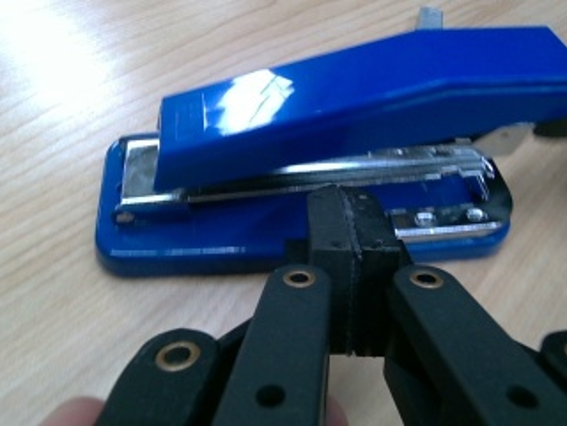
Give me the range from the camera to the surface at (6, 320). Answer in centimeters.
Looks like 10.4 centimeters.
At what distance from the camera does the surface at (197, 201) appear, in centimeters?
Close to 11.7 centimeters.
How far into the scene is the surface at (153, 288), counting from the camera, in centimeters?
Depth: 11.3 centimeters.
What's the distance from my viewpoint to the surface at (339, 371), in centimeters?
Looks like 10.4 centimeters.
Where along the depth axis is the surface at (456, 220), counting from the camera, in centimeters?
About 11.8 centimeters.
